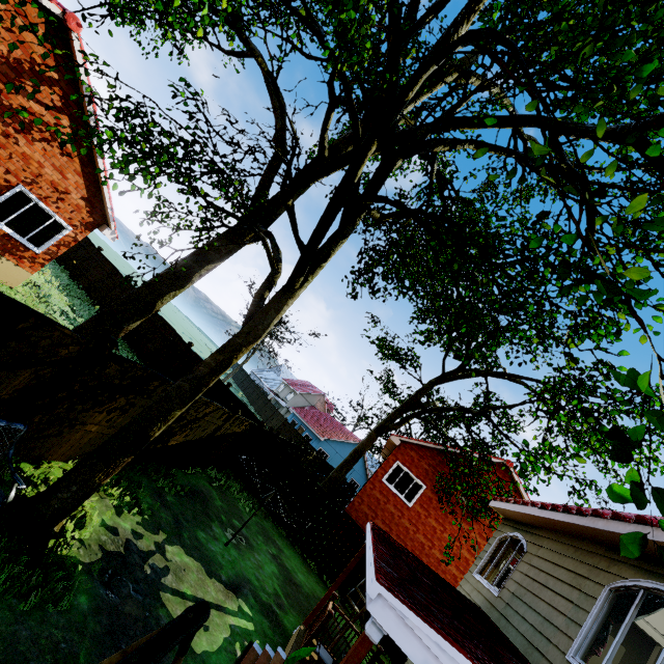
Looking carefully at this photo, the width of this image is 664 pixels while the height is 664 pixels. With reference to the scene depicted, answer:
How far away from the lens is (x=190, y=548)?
767 cm

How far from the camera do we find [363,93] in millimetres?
6055

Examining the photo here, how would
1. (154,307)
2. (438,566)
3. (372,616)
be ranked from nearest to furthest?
(372,616) < (154,307) < (438,566)

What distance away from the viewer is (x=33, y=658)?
144 inches

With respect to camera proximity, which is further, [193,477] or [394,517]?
[394,517]

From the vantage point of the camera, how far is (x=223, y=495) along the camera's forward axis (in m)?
11.9

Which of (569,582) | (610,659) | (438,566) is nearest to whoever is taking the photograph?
(610,659)

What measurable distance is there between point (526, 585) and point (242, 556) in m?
7.14

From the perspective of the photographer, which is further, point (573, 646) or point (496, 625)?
point (496, 625)

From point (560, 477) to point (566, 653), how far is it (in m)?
5.29

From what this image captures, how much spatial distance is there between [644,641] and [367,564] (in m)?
7.08

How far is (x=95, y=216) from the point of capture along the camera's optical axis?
12258 mm

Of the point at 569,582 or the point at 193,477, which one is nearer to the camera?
the point at 569,582

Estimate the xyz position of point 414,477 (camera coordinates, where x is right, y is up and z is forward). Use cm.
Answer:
(463, -818, 1864)

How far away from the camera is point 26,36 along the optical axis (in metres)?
8.46

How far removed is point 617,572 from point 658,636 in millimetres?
2273

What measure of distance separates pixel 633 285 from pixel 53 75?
13.8 meters

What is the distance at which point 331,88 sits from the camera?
991cm

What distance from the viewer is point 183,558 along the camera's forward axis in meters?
7.15

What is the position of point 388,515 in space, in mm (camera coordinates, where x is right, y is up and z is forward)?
(3074, -9954, 18047)

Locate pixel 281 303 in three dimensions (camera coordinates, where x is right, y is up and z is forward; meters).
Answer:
(-0.92, 0.52, 6.08)

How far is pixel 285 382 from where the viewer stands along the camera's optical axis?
62688 mm

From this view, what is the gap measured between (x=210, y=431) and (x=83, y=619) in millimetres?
6333
